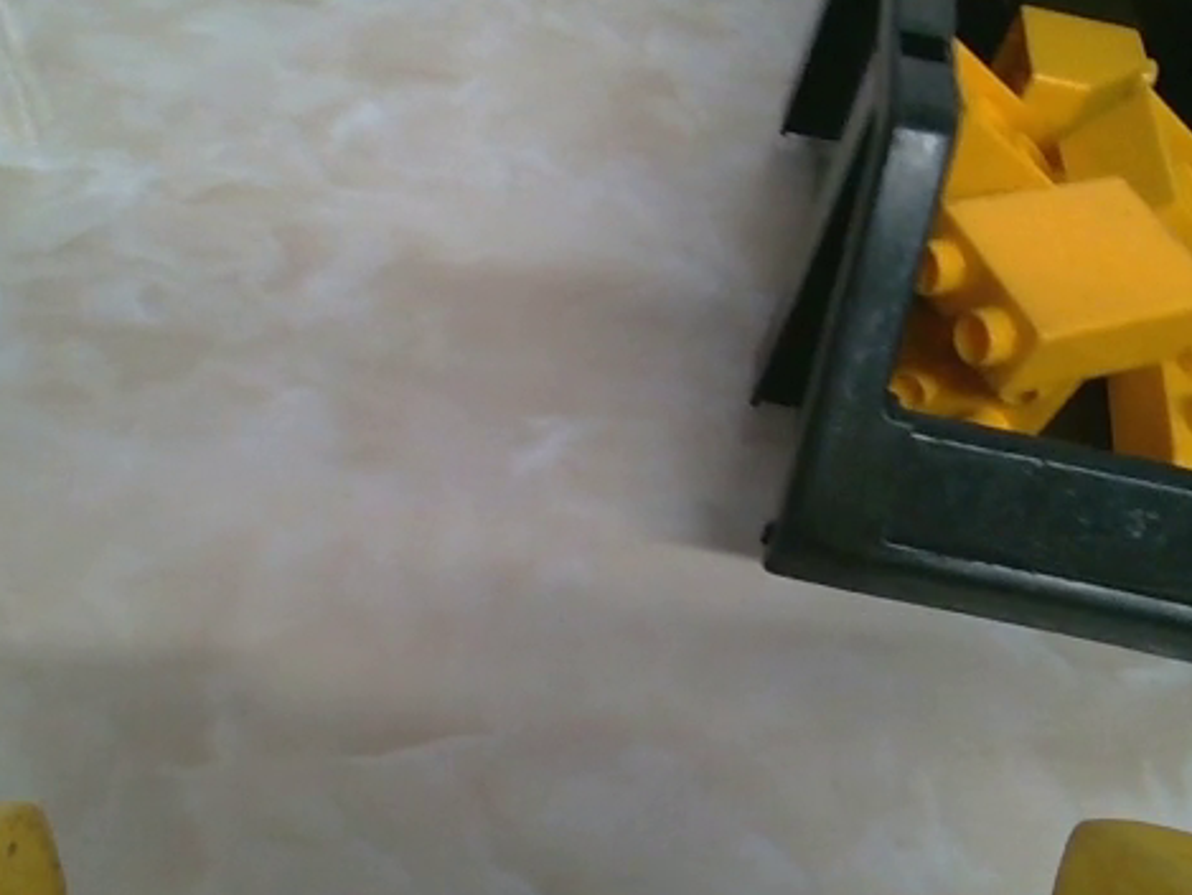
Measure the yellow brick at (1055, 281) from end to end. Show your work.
Actual size: about 4.0 cm
Endpoints: (945, 314), (1179, 246)
Apparent size = sqrt((1179 - 945)^2 + (314 - 246)^2) = 244 px
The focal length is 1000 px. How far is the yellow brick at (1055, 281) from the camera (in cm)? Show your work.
Depth = focal length * actual size / apparent size = 1000 * 4.0 / 244 = 16.4 cm
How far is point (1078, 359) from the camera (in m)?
0.162
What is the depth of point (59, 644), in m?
0.161
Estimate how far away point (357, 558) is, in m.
0.175
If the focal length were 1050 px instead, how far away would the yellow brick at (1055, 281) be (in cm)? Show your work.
Depth = focal length * actual size / apparent size = 1050 * 4.0 / 244 = 17.2 cm
